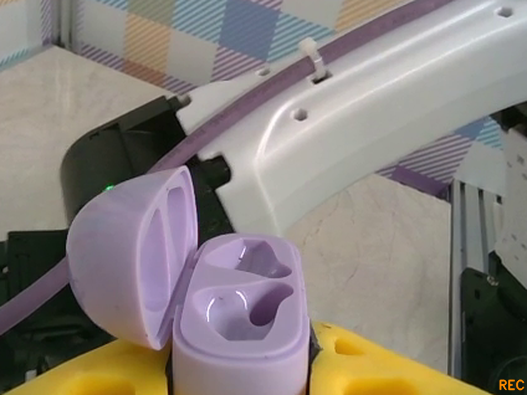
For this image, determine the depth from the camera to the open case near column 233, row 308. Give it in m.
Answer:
I'd estimate 0.076 m.
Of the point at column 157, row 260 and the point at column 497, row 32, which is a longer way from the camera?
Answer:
It would be the point at column 497, row 32.
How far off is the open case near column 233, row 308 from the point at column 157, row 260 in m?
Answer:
Somewhere around 0.014 m.
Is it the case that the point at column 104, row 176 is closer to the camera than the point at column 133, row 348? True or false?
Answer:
False
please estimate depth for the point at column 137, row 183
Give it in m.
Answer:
Its depth is about 0.080 m.
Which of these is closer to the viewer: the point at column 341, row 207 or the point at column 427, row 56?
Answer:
The point at column 427, row 56 is nearer the lens.
